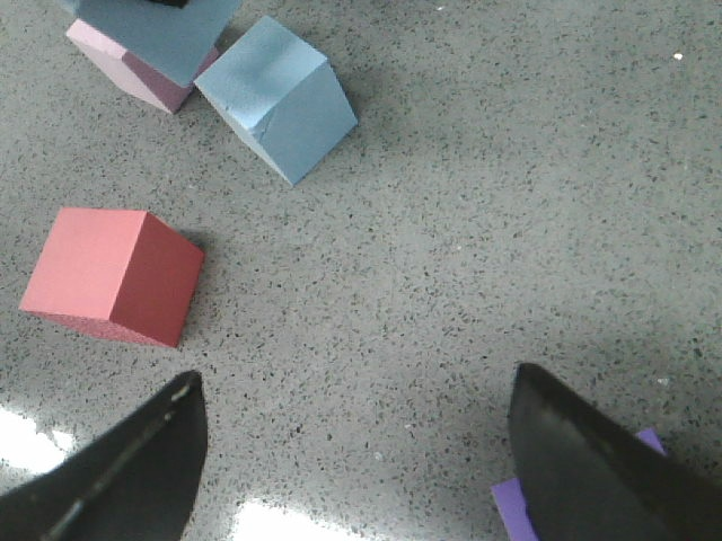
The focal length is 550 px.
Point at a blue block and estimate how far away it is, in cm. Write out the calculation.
Pixel: (274, 87)
Endpoints: (232, 46), (333, 147)
Size in pixels = √((333 - 232)² + (147 - 46)²) = 143 px
Physical size ≈ 8.2 cm
Distance from the camera = focal length × physical size / size in pixels = 550 × 8.2 / 143 = 31.5 cm
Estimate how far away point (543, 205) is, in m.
0.304
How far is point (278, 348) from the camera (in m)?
0.314
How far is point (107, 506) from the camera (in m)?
0.073
